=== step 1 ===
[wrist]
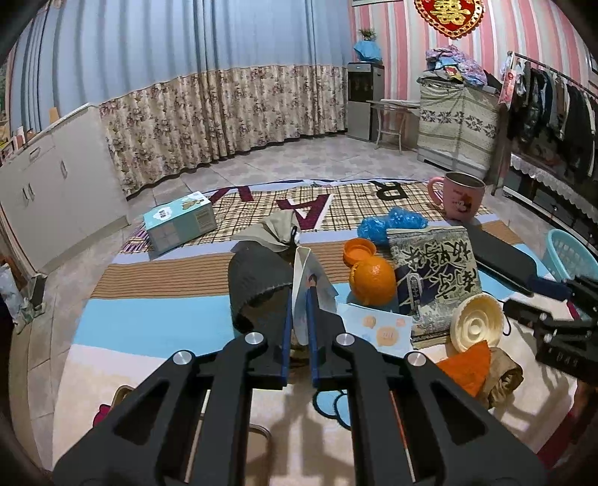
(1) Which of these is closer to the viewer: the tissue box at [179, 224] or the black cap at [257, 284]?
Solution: The black cap.
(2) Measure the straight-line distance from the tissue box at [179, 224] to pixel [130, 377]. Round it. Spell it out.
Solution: Nine inches.
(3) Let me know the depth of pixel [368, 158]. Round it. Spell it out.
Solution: Eighty-one inches.
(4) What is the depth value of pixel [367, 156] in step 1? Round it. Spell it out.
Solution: Eighty-three inches.
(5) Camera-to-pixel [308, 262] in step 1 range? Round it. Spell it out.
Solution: Five inches.
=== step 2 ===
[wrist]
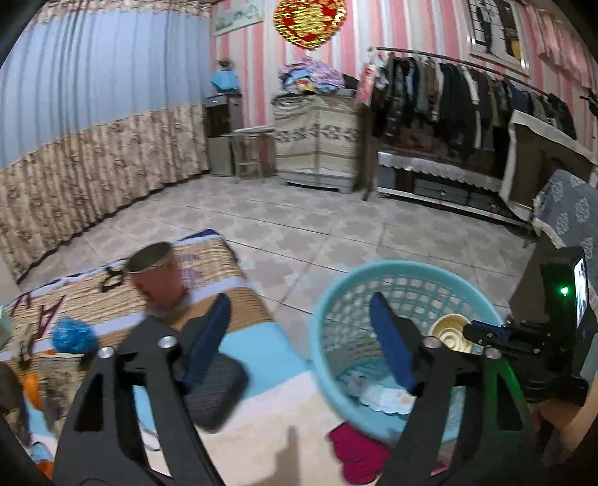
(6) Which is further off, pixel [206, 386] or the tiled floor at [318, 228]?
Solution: The tiled floor at [318, 228].
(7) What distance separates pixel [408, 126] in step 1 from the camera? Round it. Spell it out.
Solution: Eighty-eight inches.
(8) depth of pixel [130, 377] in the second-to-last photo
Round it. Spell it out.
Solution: Six inches.
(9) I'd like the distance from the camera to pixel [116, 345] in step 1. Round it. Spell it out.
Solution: Seven inches.
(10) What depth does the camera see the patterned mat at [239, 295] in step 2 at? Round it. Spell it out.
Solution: Eleven inches.
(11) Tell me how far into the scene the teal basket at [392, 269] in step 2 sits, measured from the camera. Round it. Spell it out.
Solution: Twelve inches.
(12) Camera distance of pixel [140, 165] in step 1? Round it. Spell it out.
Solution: Sixty-six inches.
